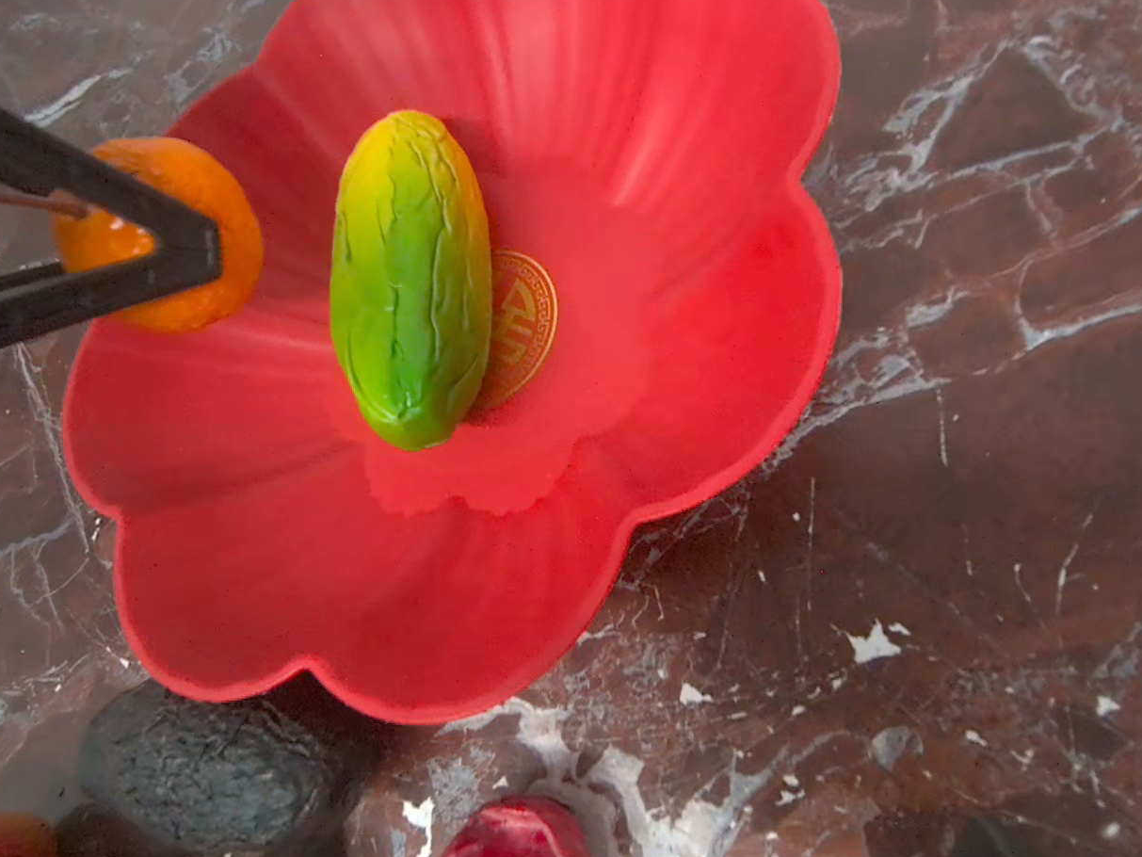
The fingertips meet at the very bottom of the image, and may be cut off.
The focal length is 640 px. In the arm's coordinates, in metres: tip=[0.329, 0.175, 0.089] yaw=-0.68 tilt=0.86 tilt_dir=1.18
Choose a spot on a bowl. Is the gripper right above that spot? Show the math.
Bowl: pixel (624, 70)
Spot straight below the gripper: (732, 791)
Offset right in the image ≈ -0.020 m
Offset up in the image ≈ 0.212 m
Image right, in the arm's axes = (cos(yaw), sin(yaw)) = (cos(-0.68), sin(-0.68)) = (0.778, -0.629)
Image up, in the arm's axes = (-sin(yaw), cos(yaw)) = (0.629, 0.778)
Move = offset right × image right + offset up × image up = -0.020 × (0.778, -0.629) + 0.212 × (0.629, 0.778) = (0.118, 0.178) m
Target = tip + move = (0.329, 0.175) + (0.118, 0.178) = (0.447, 0.353) m
Distance to move = √(0.118² + 0.178²) = 0.214 m
Lined up (within 0.02 m)? 0.214 ≥ 0.02, so no
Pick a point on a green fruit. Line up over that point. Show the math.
Green fruit: pixel (411, 231)
Spot straight below the gripper: (732, 791)
Offset right in the image ≈ -0.080 m
Offset up in the image ≈ 0.146 m
Image right, in the arm's axes = (cos(yaw), sin(yaw)) = (cos(-0.68), sin(-0.68)) = (0.778, -0.629)
Image up, in the arm's axes = (-sin(yaw), cos(yaw)) = (0.629, 0.778)
Move = offset right × image right + offset up × image up = -0.080 × (0.778, -0.629) + 0.146 × (0.629, 0.778) = (0.030, 0.164) m
Target = tip + move = (0.329, 0.175) + (0.030, 0.164) = (0.359, 0.339) m
Distance to move = √(0.030² + 0.164²) = 0.167 m
Already lined up (within 0.02 m)? 0.167 ≥ 0.02, so no
